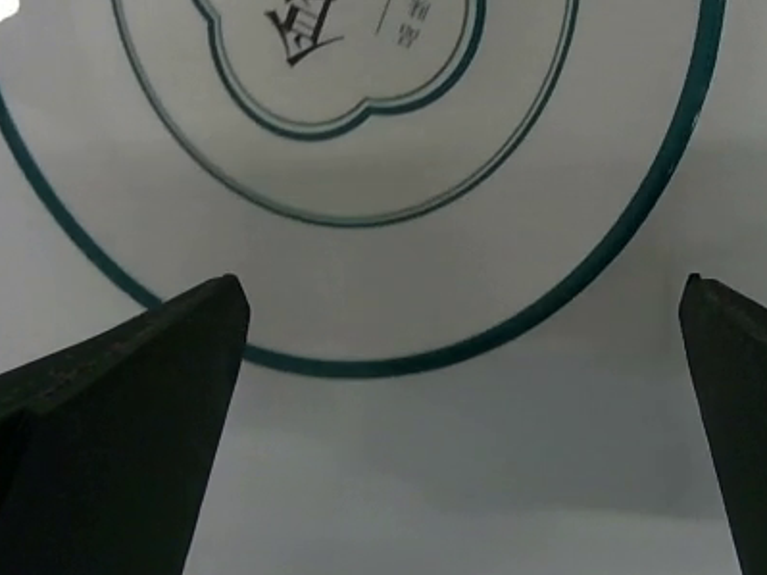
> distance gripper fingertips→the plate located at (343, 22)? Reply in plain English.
The plate located at (343, 22) is 68 millimetres away.
